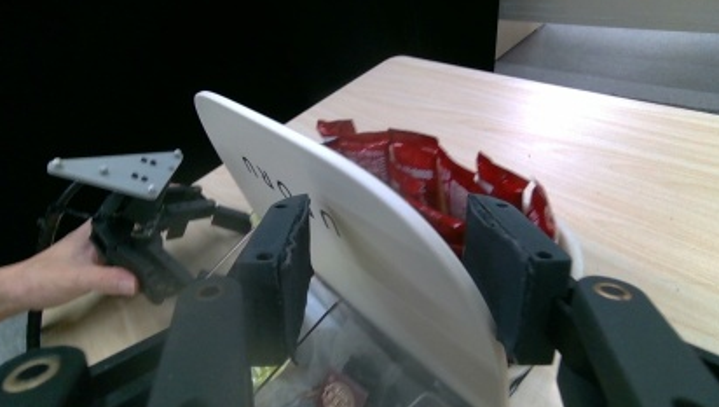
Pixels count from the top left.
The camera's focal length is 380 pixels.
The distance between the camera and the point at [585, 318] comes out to 6.2 centimetres.
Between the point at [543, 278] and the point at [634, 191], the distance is 31.8 centimetres.
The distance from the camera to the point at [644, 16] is 135.5 centimetres.
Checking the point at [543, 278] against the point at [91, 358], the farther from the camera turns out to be the point at [91, 358].
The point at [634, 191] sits 31.9 centimetres from the camera.
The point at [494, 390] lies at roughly 9.5 centimetres from the camera.
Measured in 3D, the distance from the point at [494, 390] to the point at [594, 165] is 32.8 centimetres.
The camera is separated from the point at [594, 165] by 35.3 centimetres.
